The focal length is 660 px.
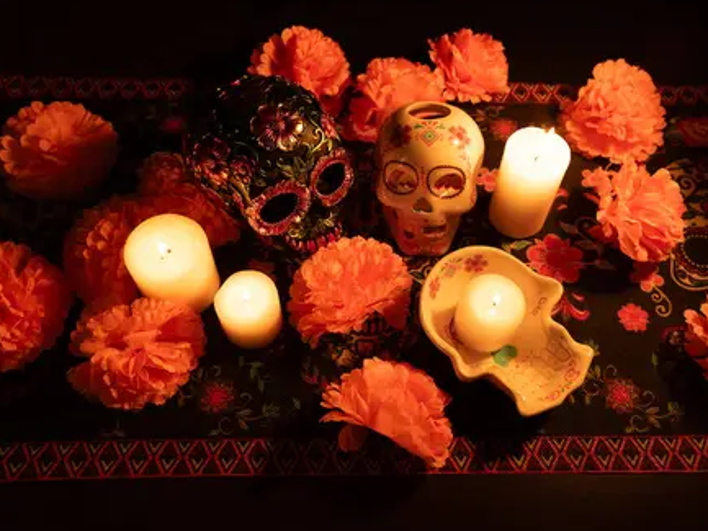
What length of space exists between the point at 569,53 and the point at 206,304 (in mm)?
747

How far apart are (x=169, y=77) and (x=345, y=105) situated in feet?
0.99

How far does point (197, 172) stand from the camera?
0.77 meters

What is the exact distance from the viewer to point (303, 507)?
0.76m

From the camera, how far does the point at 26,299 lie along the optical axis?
797 mm

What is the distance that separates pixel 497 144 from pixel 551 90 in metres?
0.15

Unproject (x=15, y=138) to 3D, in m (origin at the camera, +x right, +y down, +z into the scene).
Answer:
(-0.46, -0.17, 0.92)

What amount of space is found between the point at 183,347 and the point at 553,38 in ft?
2.70

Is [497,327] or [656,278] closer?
[497,327]

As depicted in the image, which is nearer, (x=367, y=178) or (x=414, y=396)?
(x=414, y=396)

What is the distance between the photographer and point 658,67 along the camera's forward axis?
3.63 ft

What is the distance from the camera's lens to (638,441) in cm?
79

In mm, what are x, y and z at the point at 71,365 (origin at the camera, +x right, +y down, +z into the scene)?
(-351, 124, 842)

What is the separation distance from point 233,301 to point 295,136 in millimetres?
207

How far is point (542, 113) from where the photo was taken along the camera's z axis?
103 cm

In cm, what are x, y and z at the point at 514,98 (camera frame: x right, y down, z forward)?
(26, -27, 105)

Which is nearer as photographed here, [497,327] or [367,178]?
[497,327]

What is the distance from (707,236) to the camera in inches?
36.6

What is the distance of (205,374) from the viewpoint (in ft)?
2.75

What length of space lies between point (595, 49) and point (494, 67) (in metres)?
0.24

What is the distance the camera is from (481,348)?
778 mm
